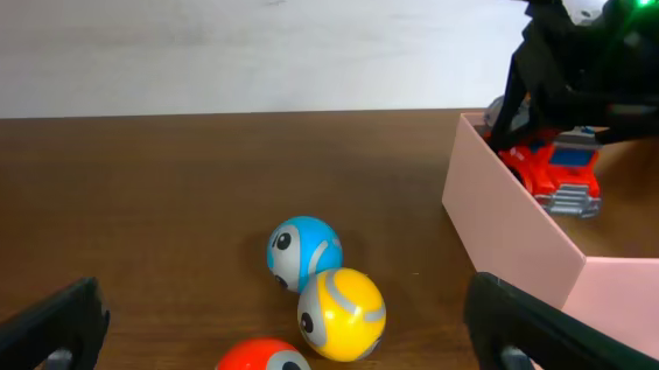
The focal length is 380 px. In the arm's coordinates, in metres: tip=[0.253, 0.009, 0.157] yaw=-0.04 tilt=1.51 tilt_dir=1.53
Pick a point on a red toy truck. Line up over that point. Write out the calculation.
Red toy truck: pixel (555, 172)
Where the gripper would land: below the picture
Offset right in the picture ≈ 0.201 m
Offset up in the picture ≈ 0.179 m
Picture right, in the arm's axes = (cos(yaw), sin(yaw)) = (cos(-0.04), sin(-0.04)) = (0.999, -0.040)
Picture up, in the arm's axes = (-sin(yaw), cos(yaw)) = (0.040, 0.999)
Move = offset right × picture right + offset up × picture up = 0.201 × (0.999, -0.040) + 0.179 × (0.040, 0.999) = (0.208, 0.171) m
New position = tip + move = (0.253, 0.009) + (0.208, 0.171) = (0.461, 0.180) m
Length of the move = √(0.208² + 0.171²) = 0.269 m
Lined up before the move (within 0.02 m)? 0.269 ≥ 0.02, so no
